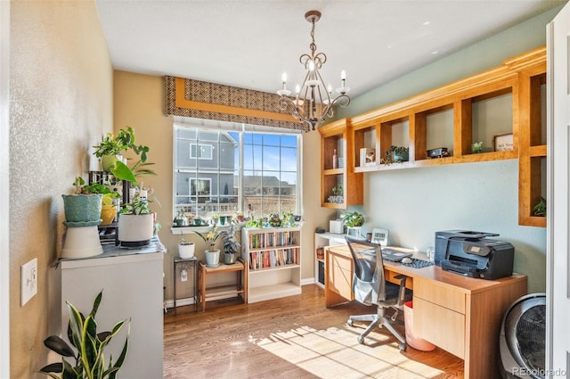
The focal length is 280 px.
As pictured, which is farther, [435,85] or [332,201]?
[332,201]

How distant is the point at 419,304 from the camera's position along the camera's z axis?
233 centimetres

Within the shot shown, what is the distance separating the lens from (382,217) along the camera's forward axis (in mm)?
3629

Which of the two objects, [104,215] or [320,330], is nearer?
[104,215]

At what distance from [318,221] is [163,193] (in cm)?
228

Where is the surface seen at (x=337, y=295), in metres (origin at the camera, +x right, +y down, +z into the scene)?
(0.66, 1.34, 3.50)

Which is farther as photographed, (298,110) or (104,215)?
(298,110)

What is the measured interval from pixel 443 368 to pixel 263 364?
1470 mm

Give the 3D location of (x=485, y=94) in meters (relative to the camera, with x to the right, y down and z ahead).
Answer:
(1.73, -0.82, 2.38)

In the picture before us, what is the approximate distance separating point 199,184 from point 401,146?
8.58 feet

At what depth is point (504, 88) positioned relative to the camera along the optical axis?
225cm

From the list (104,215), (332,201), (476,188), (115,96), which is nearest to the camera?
(104,215)

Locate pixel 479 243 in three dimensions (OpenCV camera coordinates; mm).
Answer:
(1584, 435, 2244)

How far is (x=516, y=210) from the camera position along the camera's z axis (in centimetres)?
228

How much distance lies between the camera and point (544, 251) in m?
2.10

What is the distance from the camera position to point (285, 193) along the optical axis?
421 centimetres

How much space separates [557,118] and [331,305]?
9.37 feet

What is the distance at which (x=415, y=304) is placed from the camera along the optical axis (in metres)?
2.37

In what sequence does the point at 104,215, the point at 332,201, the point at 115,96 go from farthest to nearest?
the point at 332,201, the point at 115,96, the point at 104,215

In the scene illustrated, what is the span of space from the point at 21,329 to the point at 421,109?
129 inches

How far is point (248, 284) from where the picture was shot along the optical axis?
140 inches

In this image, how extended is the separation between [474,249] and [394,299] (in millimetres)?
860

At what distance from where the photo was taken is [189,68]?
3.10m
